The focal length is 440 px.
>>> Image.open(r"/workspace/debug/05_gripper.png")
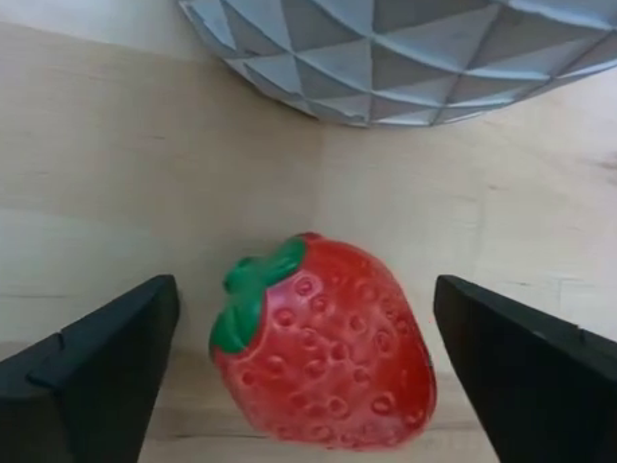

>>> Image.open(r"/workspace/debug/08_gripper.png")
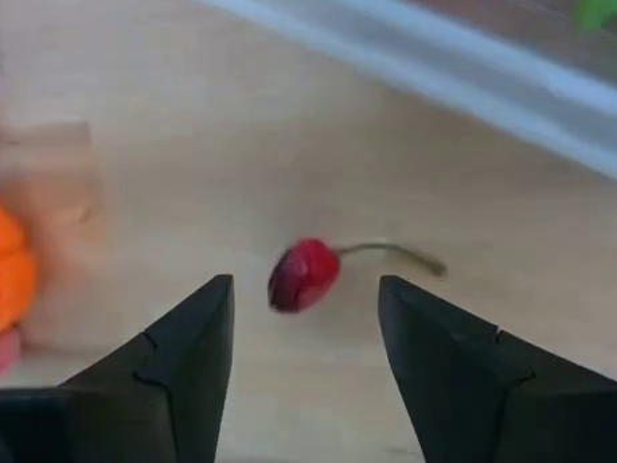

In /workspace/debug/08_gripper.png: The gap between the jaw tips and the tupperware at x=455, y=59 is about 68 millimetres.
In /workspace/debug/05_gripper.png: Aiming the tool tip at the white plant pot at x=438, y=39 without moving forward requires 12 millimetres to the right and 58 millimetres up.
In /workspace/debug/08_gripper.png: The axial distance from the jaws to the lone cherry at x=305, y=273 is 13 millimetres.
